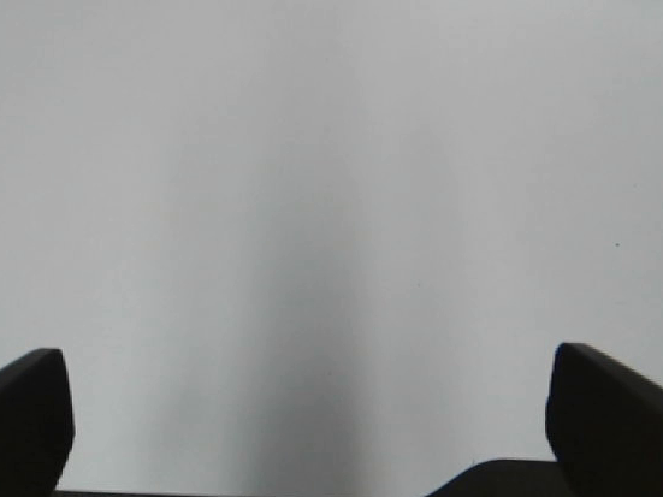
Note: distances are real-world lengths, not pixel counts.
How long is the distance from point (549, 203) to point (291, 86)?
16.5cm

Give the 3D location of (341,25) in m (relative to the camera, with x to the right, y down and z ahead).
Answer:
(0.006, -0.132, 0.352)

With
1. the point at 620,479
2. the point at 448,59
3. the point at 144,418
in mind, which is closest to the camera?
the point at 620,479

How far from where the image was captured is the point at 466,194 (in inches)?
13.61

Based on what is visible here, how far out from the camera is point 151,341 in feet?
0.966

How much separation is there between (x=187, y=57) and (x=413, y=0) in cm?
14.2

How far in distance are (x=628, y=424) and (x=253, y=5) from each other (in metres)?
0.313

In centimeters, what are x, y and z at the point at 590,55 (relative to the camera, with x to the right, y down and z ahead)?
(16.2, -12.1, 37.9)

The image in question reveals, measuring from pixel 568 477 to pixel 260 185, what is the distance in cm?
23.5

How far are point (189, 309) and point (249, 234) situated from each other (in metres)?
0.051

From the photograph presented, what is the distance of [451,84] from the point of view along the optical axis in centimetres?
35.8

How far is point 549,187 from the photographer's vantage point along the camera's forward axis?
1.169ft

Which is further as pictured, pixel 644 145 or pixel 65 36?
pixel 644 145

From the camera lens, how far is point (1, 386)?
0.097m

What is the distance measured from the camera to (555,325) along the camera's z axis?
0.340 meters

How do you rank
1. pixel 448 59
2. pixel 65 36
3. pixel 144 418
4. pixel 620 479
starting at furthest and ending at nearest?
pixel 448 59 > pixel 65 36 > pixel 144 418 > pixel 620 479

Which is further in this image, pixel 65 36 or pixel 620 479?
pixel 65 36

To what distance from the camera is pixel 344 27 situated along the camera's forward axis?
13.86 inches

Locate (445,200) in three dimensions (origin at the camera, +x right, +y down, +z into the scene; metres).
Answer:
(0.066, -0.028, 0.343)

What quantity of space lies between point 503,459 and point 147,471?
0.178 metres

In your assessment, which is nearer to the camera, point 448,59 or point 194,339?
point 194,339

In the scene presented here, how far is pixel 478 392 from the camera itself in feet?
1.057

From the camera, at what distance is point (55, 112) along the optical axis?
309 mm
